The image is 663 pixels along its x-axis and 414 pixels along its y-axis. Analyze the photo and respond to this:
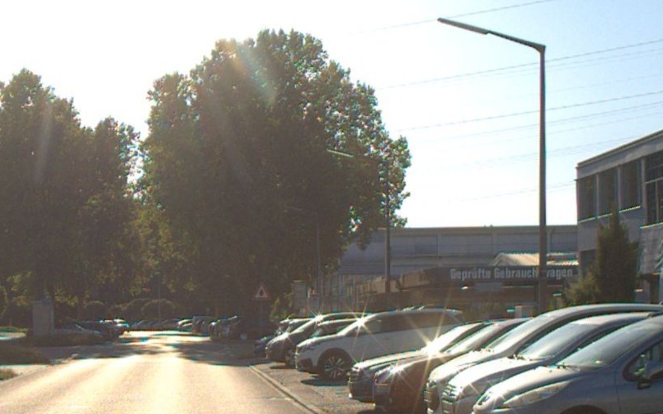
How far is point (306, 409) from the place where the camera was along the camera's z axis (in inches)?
1010

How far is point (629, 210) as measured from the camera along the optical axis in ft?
181

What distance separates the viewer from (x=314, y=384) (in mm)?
33482

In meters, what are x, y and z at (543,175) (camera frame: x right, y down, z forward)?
(5.64, -0.78, 36.32)

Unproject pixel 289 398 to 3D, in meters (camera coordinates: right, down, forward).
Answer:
(-0.94, 4.10, 29.53)

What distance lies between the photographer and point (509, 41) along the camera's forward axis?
1437 inches

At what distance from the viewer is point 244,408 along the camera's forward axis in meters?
25.2

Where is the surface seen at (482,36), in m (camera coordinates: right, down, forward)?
(4.02, -4.34, 36.43)

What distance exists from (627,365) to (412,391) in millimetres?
7227

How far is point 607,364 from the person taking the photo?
1311cm

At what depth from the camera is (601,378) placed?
13.1 meters

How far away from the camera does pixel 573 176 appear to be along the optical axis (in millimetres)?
61603

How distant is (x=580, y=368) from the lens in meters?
13.4
